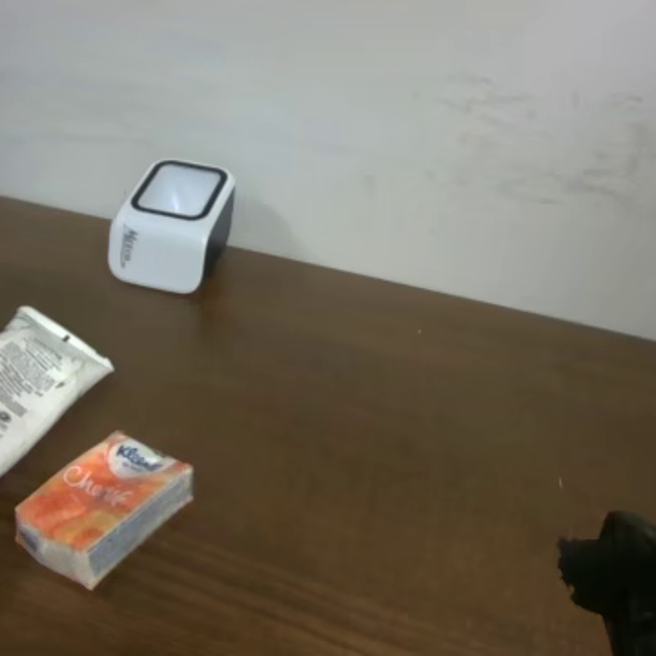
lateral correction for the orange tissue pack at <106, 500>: 3.5 in to the left
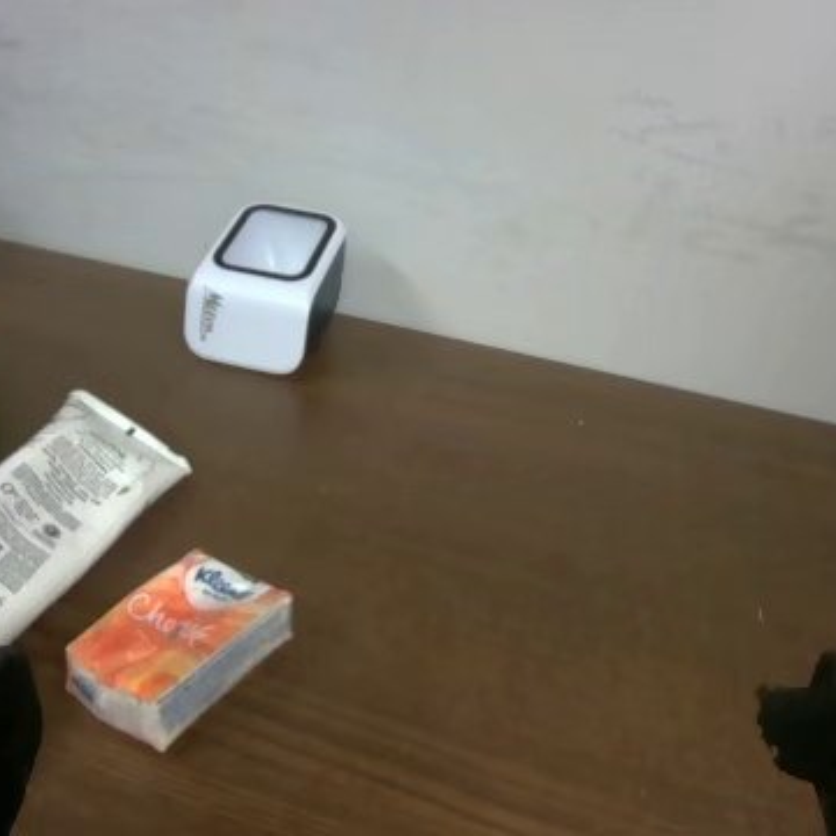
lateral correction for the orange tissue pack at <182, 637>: 3.5 in to the left
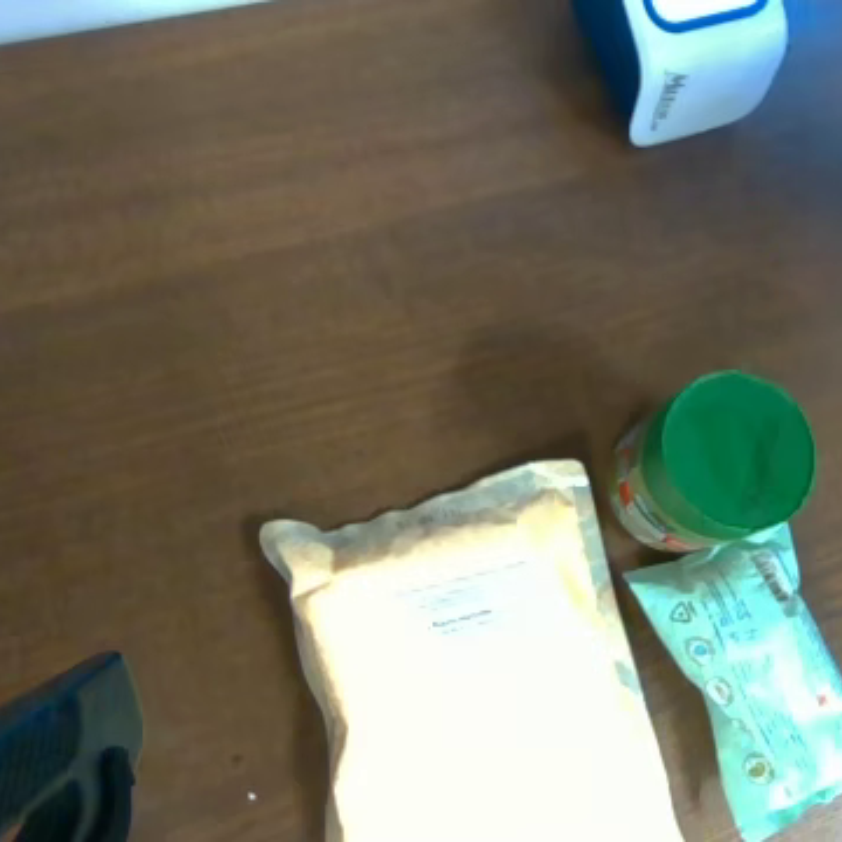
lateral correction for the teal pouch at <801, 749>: 4.8 in to the right
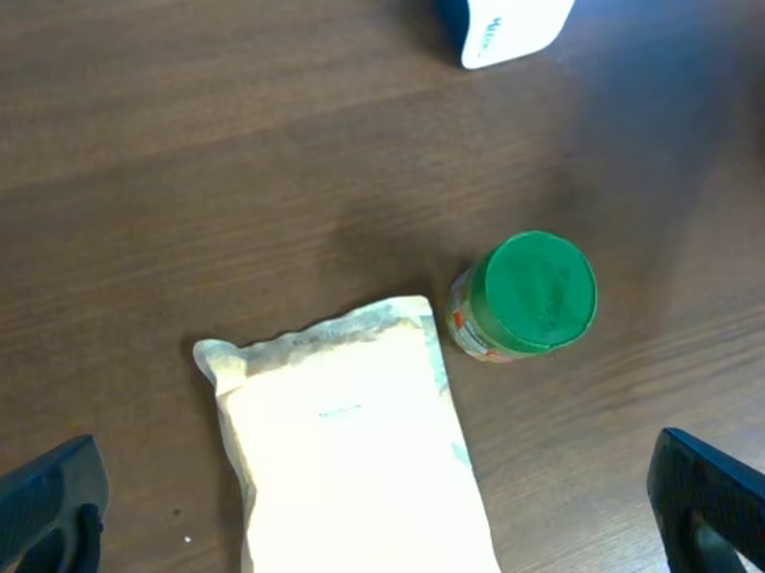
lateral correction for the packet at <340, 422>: 0.9 in to the left
